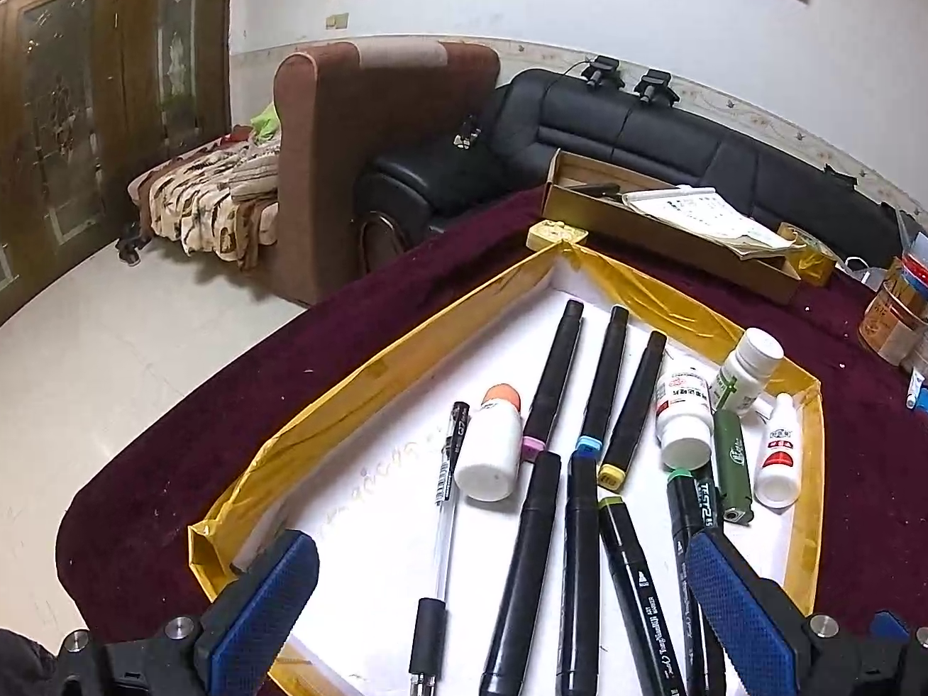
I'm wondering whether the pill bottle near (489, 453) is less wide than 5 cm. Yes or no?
Yes
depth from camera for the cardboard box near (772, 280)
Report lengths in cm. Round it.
40 cm
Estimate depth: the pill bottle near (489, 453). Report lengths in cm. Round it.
19 cm
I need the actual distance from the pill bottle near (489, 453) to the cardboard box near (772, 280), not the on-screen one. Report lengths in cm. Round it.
40 cm
